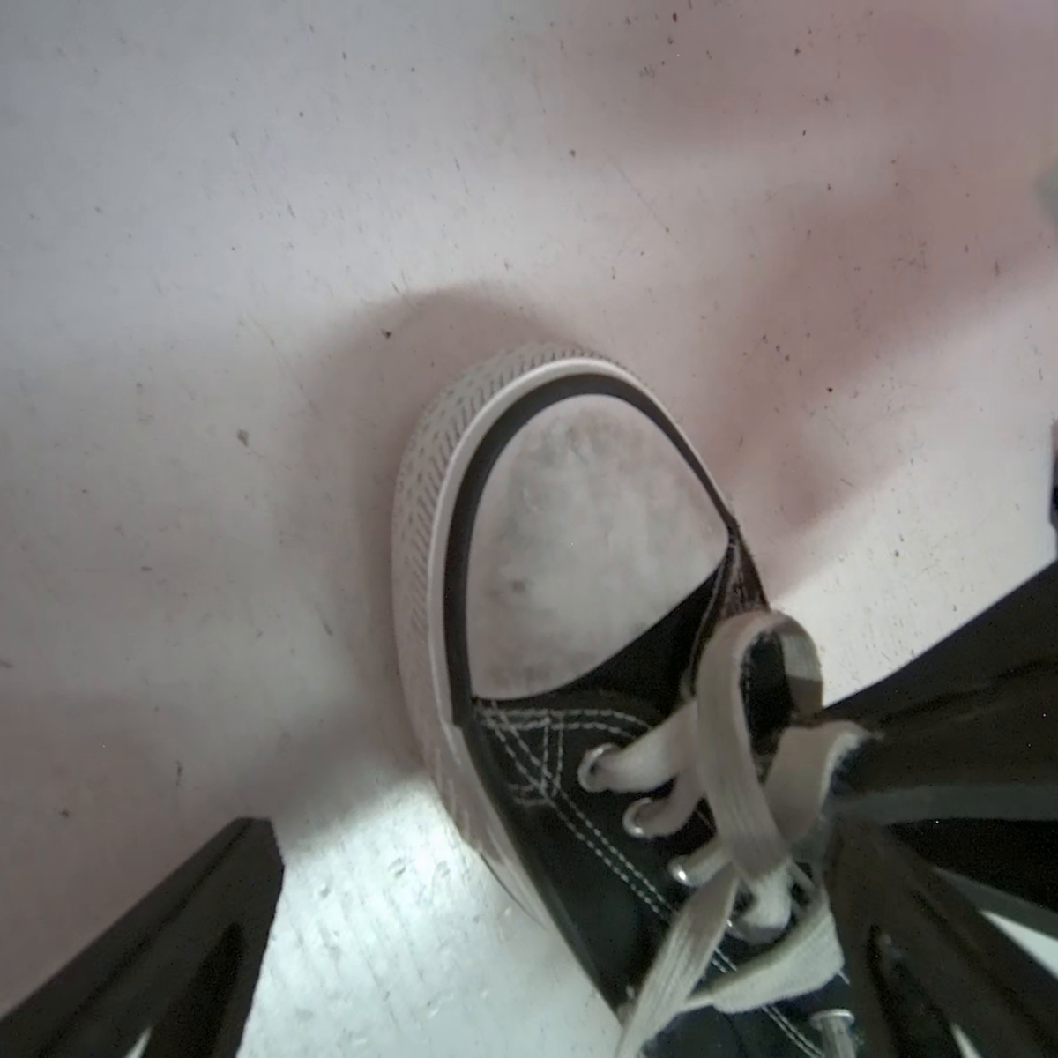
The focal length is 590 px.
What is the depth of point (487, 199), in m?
0.14
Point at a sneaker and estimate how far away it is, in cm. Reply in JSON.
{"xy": [613, 685], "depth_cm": 11.0}
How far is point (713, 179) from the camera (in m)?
0.17
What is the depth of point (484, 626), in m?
0.10
